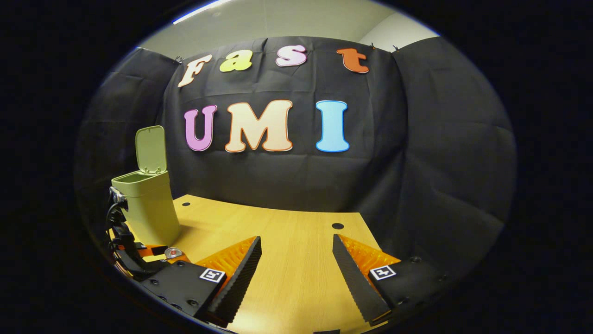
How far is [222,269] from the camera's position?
76mm

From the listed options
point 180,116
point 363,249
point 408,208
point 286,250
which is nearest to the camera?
point 363,249

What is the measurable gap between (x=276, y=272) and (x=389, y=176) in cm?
75.5

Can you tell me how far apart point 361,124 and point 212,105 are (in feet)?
2.802

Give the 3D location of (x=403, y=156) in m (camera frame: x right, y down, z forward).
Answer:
(0.621, -0.094, 0.691)

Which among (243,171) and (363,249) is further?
(243,171)

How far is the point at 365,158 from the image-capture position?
69.1cm

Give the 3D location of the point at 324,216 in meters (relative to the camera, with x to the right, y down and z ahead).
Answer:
(0.140, 0.260, 0.707)

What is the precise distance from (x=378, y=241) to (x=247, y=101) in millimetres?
1258

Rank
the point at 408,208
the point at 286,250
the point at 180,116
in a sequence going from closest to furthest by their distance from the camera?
the point at 286,250
the point at 408,208
the point at 180,116

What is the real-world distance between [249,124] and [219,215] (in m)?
0.560

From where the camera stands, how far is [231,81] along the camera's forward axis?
2.242ft

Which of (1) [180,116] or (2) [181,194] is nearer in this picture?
(1) [180,116]

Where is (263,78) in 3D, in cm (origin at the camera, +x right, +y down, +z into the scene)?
(-19.0, -60.1, 68.2)

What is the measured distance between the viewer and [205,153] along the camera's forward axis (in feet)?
2.485

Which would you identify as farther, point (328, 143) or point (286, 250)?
point (328, 143)

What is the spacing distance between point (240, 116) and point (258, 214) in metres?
0.596

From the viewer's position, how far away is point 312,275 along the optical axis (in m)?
0.331

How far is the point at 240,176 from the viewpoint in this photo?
767 mm

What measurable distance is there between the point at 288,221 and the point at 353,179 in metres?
0.396

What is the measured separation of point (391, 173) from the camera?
0.710 metres

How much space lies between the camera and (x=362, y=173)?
2.312 feet

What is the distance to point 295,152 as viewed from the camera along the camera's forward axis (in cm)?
72.7
